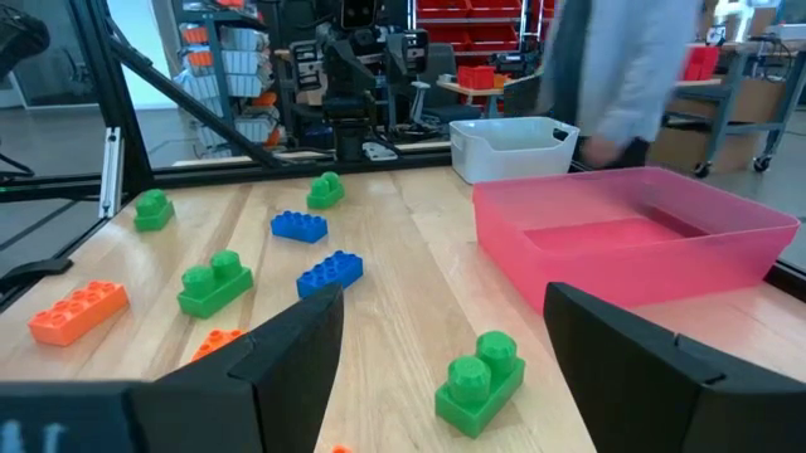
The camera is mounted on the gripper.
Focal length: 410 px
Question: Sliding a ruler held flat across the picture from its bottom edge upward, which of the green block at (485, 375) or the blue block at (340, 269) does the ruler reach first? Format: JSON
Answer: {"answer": "the green block"}

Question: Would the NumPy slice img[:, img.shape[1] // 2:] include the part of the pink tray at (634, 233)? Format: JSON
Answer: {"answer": "yes"}

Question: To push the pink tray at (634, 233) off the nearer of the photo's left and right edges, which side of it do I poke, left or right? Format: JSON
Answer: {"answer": "left"}

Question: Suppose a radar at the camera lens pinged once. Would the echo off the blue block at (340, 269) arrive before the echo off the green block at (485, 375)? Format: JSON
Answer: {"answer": "no"}

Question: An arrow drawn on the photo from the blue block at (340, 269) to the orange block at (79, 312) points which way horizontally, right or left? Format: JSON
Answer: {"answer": "left"}

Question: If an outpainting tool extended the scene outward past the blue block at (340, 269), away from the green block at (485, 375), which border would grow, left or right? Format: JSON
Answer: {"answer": "left"}

